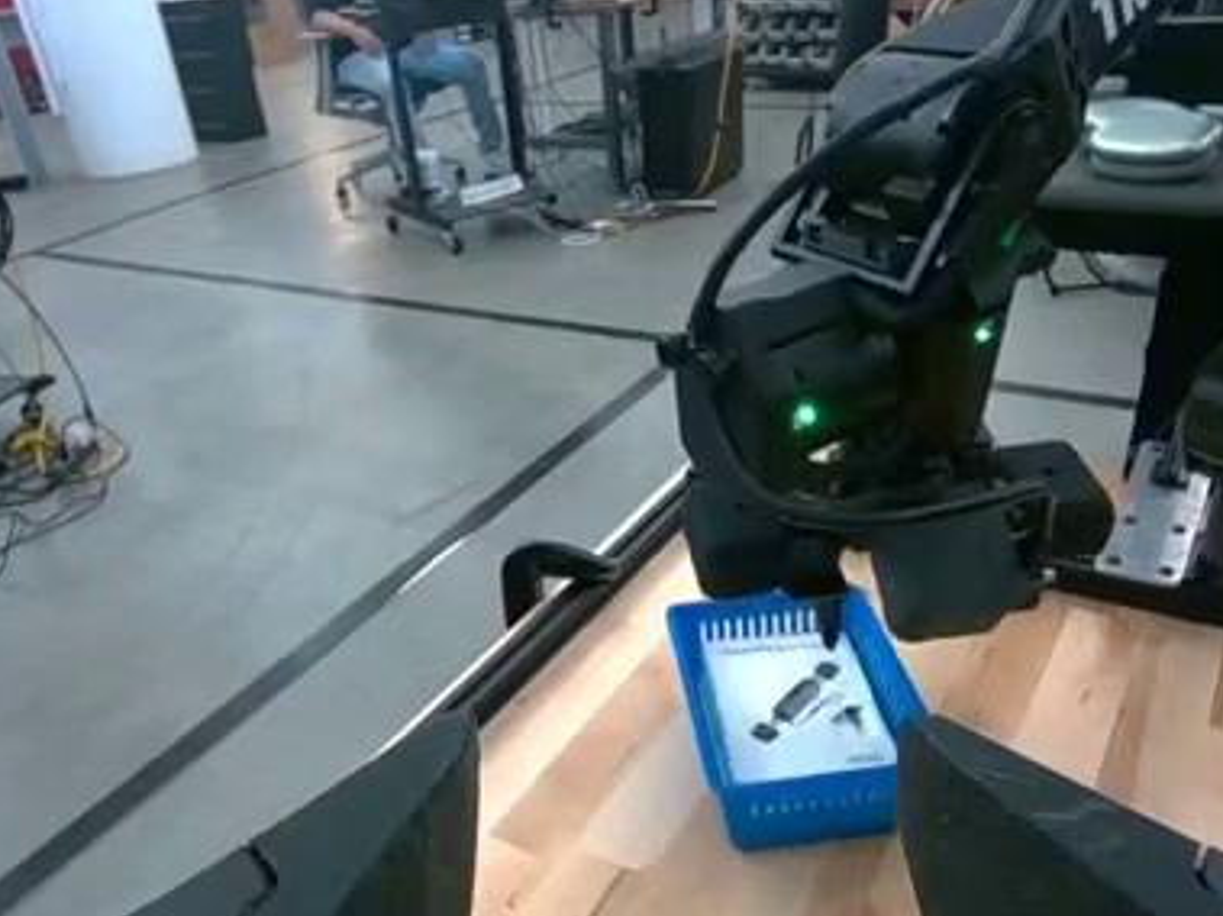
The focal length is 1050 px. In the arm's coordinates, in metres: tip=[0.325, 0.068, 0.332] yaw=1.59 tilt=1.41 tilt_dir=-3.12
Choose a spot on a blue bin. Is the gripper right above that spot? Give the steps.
Blue bin: at (792, 727)
Going straight down, the gripper lands: below the picture
Error right in the picture ≈ 0.083 m
Error up in the picture ≈ 0.347 m
Picture right, in the arm's axes = (cos(yaw), sin(yaw)) = (cos(1.59), sin(1.59)) = (-0.019, 1.000)
Picture up, in the arm's axes = (-sin(yaw), cos(yaw)) = (-1.000, -0.019)
Move = error right × picture right + error up × picture up = 0.083 × (-0.019, 1.000) + 0.347 × (-1.000, -0.019) = (-0.349, 0.076) m
Goal = tip + move = (0.325, 0.068) + (-0.349, 0.076) = (-0.024, 0.144) m
Distance to move = √((-0.349)² + 0.076²) = 0.357 m
Lined up (within 0.02 m)? 0.357 ≥ 0.02, so no
